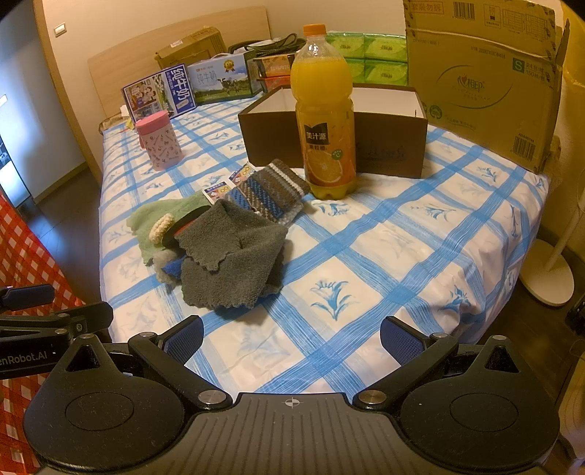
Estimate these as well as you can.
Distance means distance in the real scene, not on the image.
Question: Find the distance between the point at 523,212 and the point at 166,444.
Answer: I get 21.8in.

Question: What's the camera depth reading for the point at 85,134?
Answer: I'd estimate 52.2in.

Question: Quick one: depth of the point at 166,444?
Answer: Depth: 1.5in.

